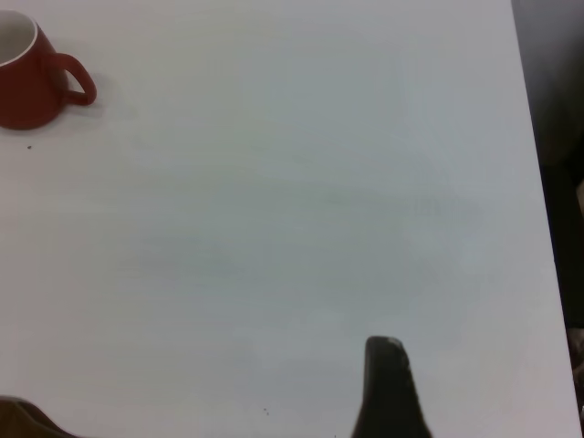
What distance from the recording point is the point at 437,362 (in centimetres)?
46.9

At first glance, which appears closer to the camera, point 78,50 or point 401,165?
point 401,165

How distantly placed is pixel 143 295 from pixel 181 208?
0.093 metres

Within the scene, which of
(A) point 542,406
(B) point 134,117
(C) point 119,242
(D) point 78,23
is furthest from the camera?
(D) point 78,23

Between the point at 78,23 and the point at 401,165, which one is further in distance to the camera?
the point at 78,23

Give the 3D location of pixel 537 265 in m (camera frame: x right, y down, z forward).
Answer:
(0.229, 0.038, 0.513)

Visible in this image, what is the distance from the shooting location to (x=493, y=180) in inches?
21.95

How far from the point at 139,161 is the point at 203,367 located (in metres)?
0.223

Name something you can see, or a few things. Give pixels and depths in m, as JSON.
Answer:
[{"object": "red cup", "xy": [26, 92], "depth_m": 0.533}]

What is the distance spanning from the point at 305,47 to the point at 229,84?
101 mm

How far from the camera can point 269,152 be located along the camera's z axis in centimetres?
57.0

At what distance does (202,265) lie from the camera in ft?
1.671

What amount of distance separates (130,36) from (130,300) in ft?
1.071

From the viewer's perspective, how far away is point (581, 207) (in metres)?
0.672

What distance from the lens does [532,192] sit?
0.551 meters

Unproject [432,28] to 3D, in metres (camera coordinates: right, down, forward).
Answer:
(0.171, -0.229, 0.657)

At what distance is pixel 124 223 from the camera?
53.0 cm

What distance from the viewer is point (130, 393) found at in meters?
0.455
